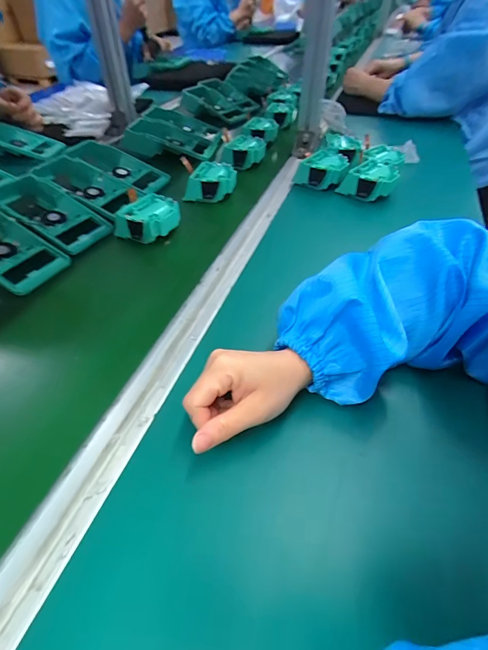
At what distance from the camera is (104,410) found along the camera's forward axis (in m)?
0.783

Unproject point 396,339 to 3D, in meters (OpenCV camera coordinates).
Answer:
(0.126, 0.012, 0.292)

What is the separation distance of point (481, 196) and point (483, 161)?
108 millimetres

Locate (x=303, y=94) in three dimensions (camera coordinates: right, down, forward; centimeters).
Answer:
(16.4, -63.1, 96.1)

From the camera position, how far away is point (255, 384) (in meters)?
0.259

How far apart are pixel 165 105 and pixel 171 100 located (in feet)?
0.076

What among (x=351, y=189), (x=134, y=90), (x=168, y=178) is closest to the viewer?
(x=351, y=189)

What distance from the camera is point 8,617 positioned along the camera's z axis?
207mm

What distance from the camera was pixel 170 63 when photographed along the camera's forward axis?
1.233 meters

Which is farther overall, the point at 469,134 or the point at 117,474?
the point at 469,134

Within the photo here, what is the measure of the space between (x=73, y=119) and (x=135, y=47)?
0.646 meters

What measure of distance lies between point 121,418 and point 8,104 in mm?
768

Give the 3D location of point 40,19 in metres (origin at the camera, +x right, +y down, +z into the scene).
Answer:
(-0.709, -1.064, 1.220)

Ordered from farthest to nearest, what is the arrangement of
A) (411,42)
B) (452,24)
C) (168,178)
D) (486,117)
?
(411,42), (486,117), (452,24), (168,178)

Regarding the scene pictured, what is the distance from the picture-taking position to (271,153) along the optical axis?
2.538 feet

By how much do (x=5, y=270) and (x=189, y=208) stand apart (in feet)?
0.923

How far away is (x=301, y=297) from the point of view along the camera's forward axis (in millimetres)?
317

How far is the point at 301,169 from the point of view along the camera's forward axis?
590 millimetres

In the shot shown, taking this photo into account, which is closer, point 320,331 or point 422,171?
point 320,331

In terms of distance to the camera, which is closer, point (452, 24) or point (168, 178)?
point (168, 178)

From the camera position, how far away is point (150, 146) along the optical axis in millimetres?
711

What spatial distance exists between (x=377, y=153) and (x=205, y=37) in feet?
6.118

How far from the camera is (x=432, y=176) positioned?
2.948 feet
